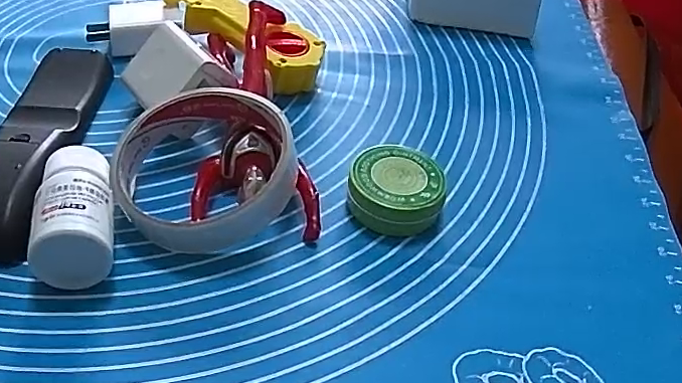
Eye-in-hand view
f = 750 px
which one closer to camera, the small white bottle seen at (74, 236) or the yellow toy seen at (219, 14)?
The small white bottle.

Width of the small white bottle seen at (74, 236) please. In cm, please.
3.5 cm.

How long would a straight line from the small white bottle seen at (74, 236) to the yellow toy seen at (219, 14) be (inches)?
7.8 in.

